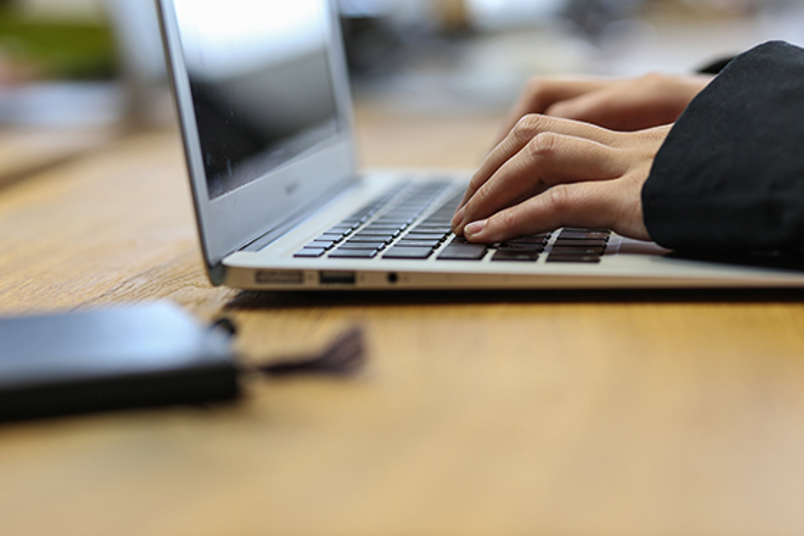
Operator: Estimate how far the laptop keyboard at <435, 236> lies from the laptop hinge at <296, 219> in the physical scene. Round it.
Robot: 0.08 m
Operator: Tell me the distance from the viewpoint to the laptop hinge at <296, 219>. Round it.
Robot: 0.52 m
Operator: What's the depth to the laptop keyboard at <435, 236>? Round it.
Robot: 0.46 m
